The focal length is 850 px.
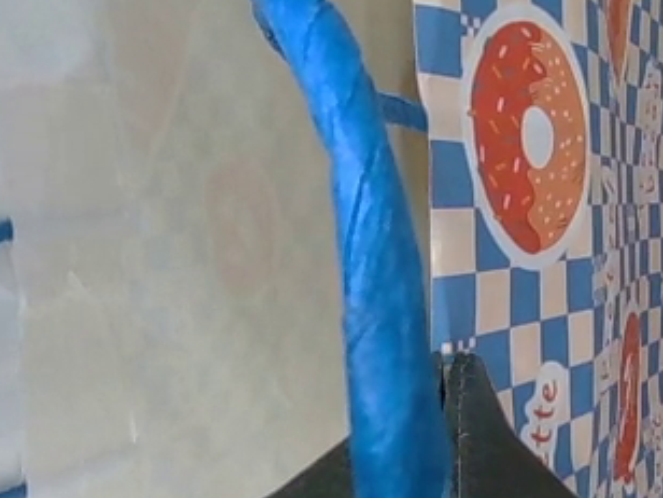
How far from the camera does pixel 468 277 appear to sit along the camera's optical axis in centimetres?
14.1

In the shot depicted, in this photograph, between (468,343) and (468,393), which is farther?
(468,343)

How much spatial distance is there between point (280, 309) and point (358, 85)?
9.31 inches

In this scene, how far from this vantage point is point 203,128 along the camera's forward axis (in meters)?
0.296

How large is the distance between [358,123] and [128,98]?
7.81 inches

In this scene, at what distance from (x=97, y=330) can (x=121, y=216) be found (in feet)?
0.117

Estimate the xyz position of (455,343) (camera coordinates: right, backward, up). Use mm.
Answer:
(20, -138, -16)

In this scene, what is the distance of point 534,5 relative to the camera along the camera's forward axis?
0.161 metres

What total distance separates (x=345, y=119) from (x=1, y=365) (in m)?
0.176

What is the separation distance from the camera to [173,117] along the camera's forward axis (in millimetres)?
287

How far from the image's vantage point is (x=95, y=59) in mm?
265

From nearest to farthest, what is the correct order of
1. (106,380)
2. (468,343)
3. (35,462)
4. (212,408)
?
(468,343), (35,462), (106,380), (212,408)

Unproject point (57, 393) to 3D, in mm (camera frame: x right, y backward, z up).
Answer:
(-75, -249, -40)

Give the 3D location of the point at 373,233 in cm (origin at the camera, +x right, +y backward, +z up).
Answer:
(0.4, -8.3, 0.1)

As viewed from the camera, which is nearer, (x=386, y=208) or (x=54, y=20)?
(x=386, y=208)

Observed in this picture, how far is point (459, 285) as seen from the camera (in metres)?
0.140

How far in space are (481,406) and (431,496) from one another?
37 mm

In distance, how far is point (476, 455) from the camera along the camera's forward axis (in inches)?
3.70

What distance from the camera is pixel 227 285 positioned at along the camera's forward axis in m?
0.305

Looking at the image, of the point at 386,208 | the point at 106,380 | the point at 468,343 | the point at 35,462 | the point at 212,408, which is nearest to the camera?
the point at 386,208

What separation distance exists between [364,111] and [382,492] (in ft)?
0.128

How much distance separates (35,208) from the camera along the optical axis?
0.814ft

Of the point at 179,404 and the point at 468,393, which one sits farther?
the point at 179,404
